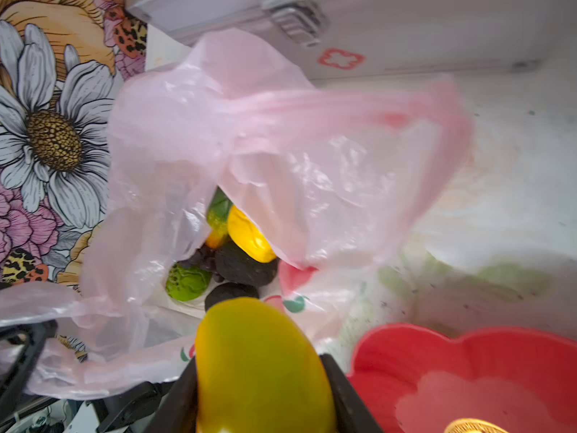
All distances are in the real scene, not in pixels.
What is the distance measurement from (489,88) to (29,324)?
0.381 meters

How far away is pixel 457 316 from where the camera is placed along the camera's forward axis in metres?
0.222

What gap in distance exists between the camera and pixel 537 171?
7.56 inches

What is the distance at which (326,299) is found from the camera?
7.46 inches

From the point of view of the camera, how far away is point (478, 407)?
0.699 feet

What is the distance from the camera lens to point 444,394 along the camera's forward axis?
223 mm

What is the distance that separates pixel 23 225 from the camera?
1.352ft

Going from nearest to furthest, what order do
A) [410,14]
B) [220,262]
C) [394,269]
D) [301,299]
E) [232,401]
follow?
[232,401]
[410,14]
[301,299]
[394,269]
[220,262]

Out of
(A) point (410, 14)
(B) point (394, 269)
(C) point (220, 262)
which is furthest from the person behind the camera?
(C) point (220, 262)

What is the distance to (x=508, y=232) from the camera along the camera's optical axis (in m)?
0.201

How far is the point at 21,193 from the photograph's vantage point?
399 mm

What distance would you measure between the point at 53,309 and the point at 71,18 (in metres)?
0.490

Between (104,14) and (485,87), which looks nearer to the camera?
(485,87)

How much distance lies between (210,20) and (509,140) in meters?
0.226

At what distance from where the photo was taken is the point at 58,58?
0.395m

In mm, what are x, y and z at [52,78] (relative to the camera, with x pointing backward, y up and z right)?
(-395, 228, -418)

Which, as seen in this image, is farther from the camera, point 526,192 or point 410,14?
point 526,192

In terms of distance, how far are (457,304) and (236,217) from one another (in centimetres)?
22.1

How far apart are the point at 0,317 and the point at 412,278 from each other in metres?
0.335

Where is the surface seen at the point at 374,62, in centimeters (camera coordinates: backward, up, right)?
(-20.4, 11.3, 6.6)

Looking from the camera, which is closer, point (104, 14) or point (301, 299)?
point (301, 299)

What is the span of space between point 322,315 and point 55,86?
1.865 feet

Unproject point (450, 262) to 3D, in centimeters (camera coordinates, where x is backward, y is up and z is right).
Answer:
(-22.1, -3.7, 13.6)
